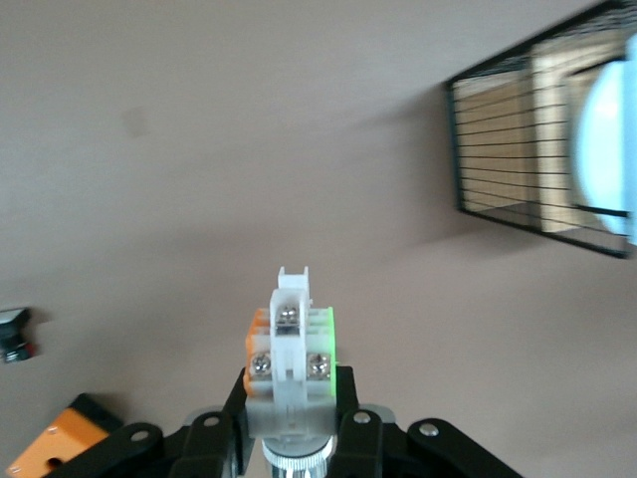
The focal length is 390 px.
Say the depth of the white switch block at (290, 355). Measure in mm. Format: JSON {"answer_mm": 131}
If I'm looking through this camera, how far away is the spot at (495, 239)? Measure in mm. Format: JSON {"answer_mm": 498}
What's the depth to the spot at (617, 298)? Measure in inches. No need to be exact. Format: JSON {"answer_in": 21}
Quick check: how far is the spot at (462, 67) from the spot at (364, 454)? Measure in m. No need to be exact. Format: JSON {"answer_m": 0.46}
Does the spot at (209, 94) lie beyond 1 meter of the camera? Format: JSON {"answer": false}
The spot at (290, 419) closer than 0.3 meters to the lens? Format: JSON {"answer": true}
